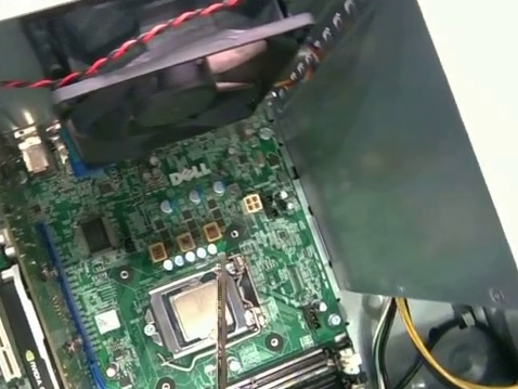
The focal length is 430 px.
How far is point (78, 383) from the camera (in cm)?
21.2
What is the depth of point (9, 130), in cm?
22.4
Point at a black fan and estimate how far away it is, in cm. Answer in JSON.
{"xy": [183, 90], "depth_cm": 16.5}
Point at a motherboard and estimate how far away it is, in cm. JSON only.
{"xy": [63, 277], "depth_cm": 25.6}
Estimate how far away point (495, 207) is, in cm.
14.7
